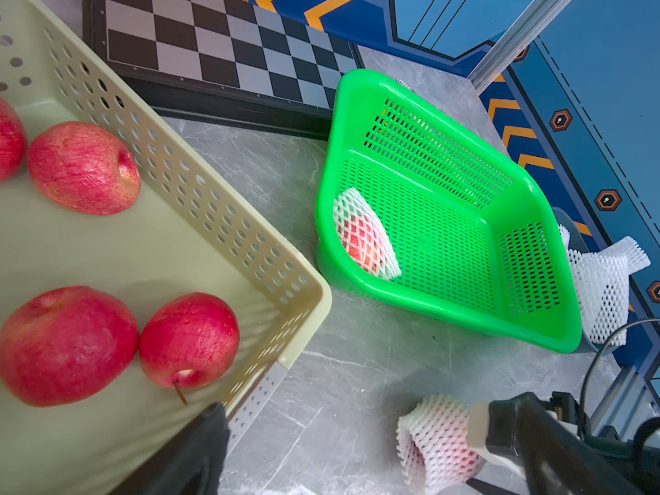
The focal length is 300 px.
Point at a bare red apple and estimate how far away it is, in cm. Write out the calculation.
Position in the image: (190, 334)
Opposite edges: (178, 298), (200, 387)
Size in the image = sqrt((200 - 178)**2 + (387 - 298)**2) = 92 px
Real size ~ 5.9 cm
Depth = focal length * real size / size in the image = 300 * 5.9 / 92 = 19.2 cm
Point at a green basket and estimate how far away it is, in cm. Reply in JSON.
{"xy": [461, 207], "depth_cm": 50.5}
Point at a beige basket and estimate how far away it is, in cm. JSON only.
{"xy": [43, 461], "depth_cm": 17.8}
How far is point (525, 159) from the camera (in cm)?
74.9
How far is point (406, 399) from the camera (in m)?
0.32
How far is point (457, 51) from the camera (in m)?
0.70
